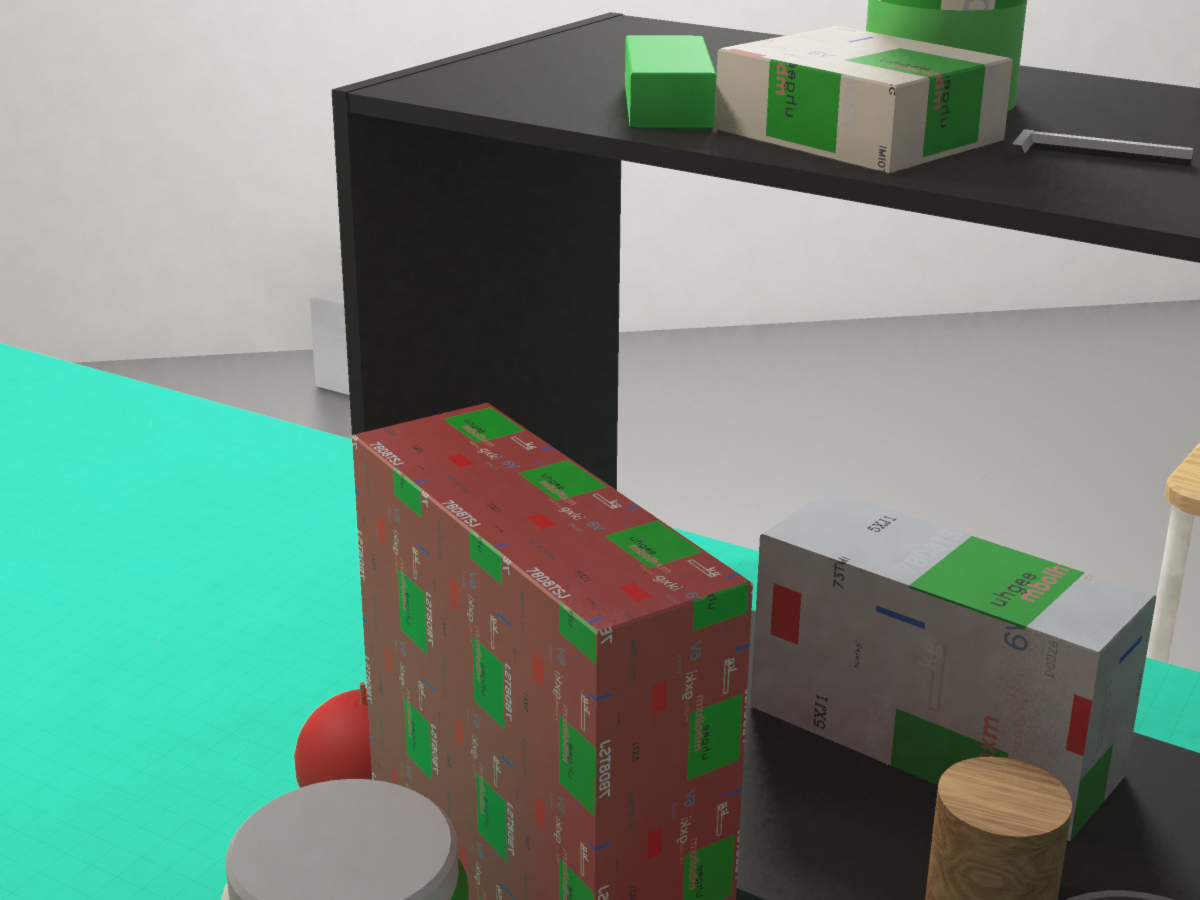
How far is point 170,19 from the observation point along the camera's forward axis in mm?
3345

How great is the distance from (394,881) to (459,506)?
12.5 cm

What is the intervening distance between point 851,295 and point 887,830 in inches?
126.51

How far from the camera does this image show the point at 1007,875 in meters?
0.64

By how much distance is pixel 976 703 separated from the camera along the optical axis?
0.73 m

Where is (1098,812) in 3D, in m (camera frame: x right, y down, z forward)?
(0.223, 0.162, 0.744)

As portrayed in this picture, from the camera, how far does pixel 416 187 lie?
71.0 cm

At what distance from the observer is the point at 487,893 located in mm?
604

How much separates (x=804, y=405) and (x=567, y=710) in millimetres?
2949

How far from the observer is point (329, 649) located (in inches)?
34.52

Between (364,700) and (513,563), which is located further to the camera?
(364,700)

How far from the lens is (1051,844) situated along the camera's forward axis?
64.2 centimetres

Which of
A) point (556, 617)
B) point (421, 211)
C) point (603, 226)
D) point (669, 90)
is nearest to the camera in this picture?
point (556, 617)

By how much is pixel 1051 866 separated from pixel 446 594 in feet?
0.87

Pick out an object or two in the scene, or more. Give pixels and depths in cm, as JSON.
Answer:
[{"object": "hex key", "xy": [1099, 148], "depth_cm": 57.8}, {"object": "block", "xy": [669, 82], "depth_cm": 60.3}]

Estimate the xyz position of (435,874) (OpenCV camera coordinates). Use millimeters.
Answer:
(-51, 132, 517)

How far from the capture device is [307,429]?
44.56 inches

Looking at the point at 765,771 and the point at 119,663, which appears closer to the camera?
the point at 765,771
